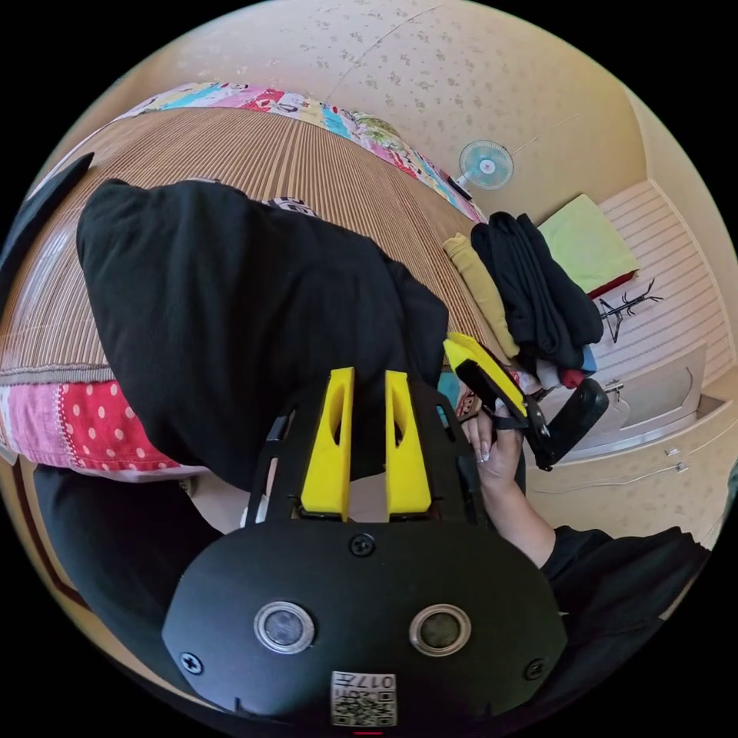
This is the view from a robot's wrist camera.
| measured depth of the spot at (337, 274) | 20.9 centimeters |
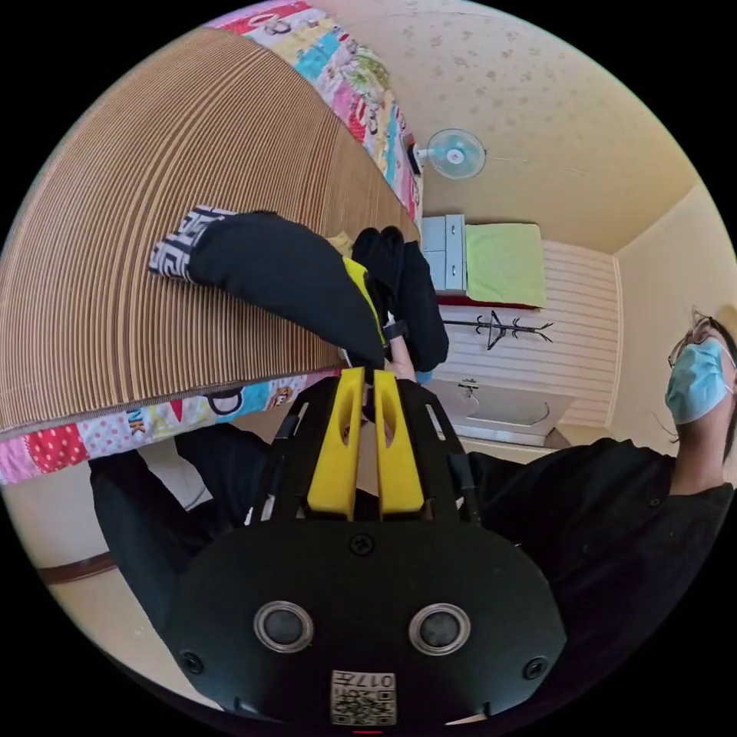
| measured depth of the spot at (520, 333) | 214.2 centimeters |
